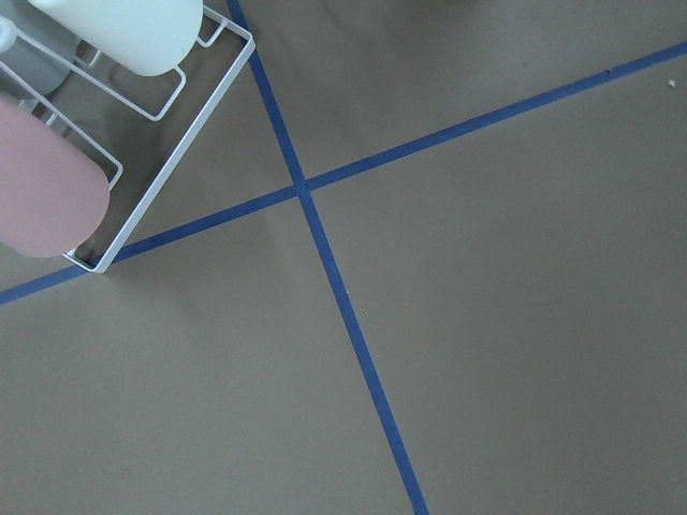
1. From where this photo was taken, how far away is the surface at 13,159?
The estimated depth of the surface at 13,159 from the camera is 27.8 cm.
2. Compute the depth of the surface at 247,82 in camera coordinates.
The depth of the surface at 247,82 is 40.7 cm.
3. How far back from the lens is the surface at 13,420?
The distance from the camera to the surface at 13,420 comes out to 38.1 cm.
